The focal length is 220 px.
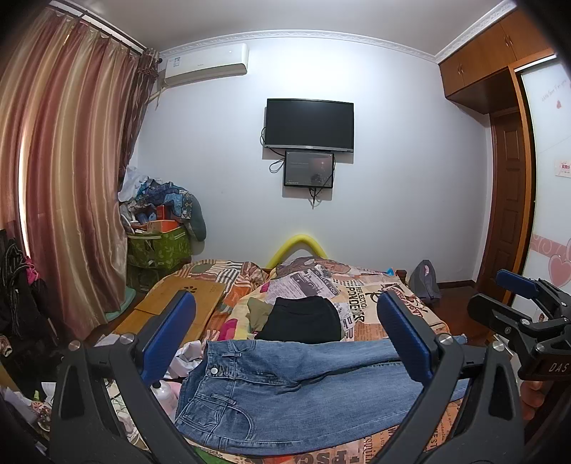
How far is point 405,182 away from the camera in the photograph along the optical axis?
1.710 m

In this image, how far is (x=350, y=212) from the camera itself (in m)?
1.800

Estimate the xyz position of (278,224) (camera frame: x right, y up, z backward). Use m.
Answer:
(-0.068, 0.049, -1.856)

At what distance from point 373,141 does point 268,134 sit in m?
0.890

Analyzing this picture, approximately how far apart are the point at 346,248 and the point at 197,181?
1444 mm

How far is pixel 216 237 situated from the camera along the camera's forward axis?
1.904m

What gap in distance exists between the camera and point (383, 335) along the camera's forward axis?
0.587 meters

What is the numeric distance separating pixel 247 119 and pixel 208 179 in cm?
62.1

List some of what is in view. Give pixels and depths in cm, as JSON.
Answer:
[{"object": "jeans", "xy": [303, 396], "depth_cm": 36.3}, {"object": "bed", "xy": [370, 297], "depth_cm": 84.7}, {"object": "folded black garment", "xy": [303, 320], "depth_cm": 66.1}]

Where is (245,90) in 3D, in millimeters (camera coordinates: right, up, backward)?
(-359, 1228, -1627)

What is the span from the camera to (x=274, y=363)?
18.00 inches

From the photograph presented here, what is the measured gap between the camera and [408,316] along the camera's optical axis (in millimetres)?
89

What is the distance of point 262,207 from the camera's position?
1.834m

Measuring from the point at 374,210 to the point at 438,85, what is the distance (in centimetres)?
157.4

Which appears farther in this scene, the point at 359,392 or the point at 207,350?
the point at 207,350

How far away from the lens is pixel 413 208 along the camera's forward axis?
1.752 metres

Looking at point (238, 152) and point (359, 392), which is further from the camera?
point (238, 152)

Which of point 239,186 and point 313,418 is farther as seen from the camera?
point 239,186
